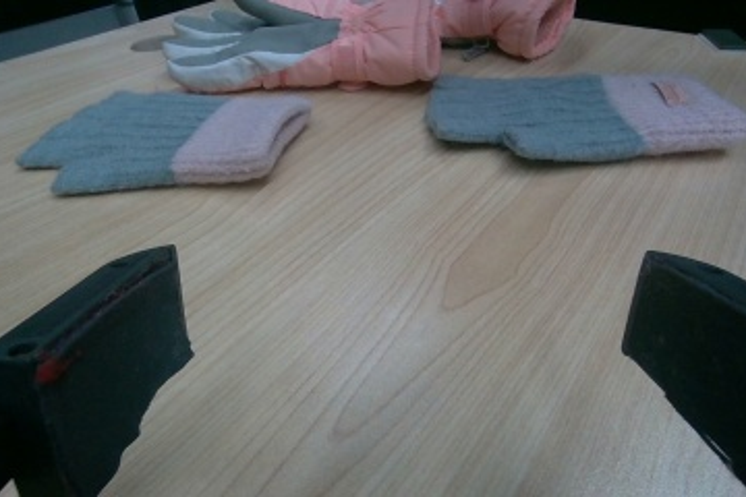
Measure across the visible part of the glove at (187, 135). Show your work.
Real span ≈ 15.9 cm
Edges: (31, 148), (303, 127)
Span in the image = √((303 − 31)² + (148 − 127)²) = 273 px
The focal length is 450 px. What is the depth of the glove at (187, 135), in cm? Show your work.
Distance = focal length × real span ÷ span in the image = 450 × 15.9 ÷ 273 = 26.2 cm
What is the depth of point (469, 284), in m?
0.172
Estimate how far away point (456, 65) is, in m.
0.343
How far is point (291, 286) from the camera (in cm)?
17.6
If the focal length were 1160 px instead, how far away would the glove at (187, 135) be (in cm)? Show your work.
Distance = focal length × real span ÷ span in the image = 1160 × 15.9 ÷ 273 = 67.6 cm
